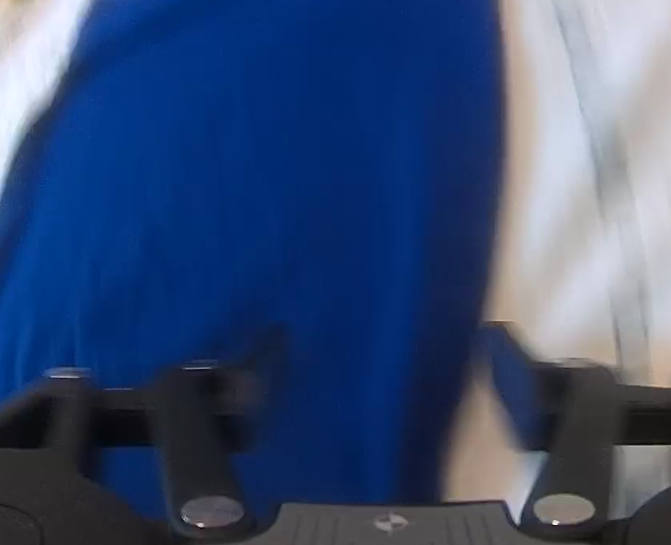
From the viewpoint of this photo, the surface at <90, 310> is 0.326 meters away.
The z-distance from the camera to the surface at <420, 205> is 0.234 meters.
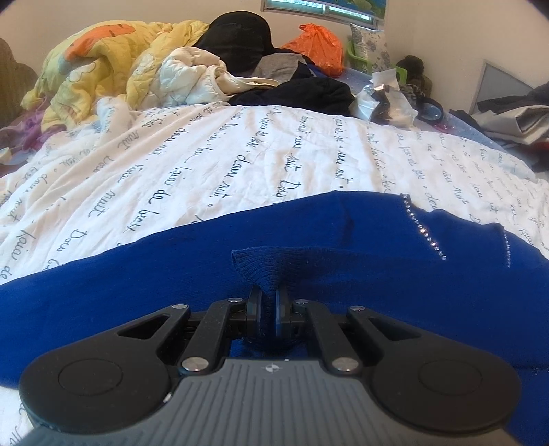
From the viewpoint of this photo, the orange bag at <319, 45> is 1.016 meters away.
The z-distance from the camera to the yellow quilt at <103, 68> is 0.439 meters.
